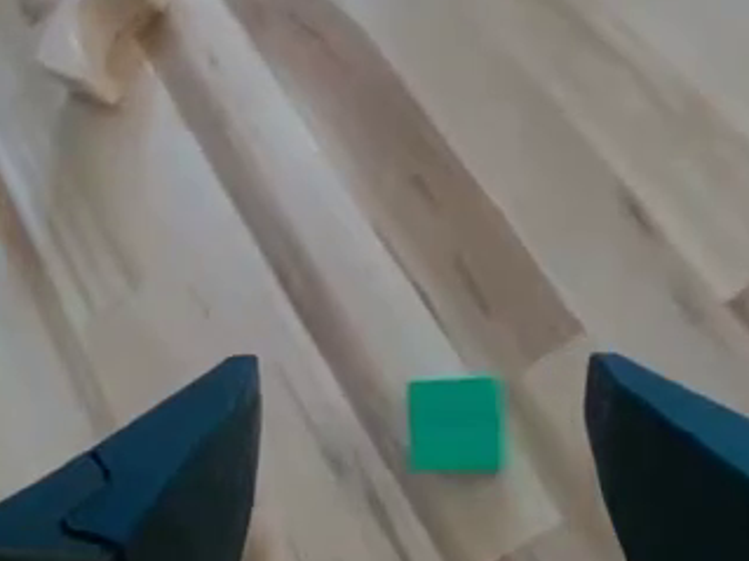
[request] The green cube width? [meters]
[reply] 0.032
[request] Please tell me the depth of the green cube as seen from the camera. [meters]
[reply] 0.251
